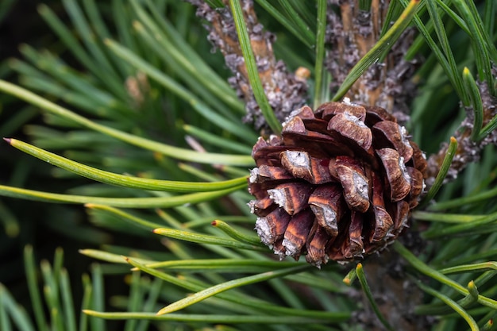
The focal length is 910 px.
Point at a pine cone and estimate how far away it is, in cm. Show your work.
Pixel: (336, 183)
Edges: (256, 221), (415, 145)
Size in pixels = √((415 - 256)² + (221 - 145)²) = 176 px
True size ≈ 4.0 cm
Distance = focal length × true size / size in pixels = 910 × 4.0 / 176 = 20.7 cm
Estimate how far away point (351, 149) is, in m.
0.21
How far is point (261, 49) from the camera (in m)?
0.24
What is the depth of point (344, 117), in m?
0.20
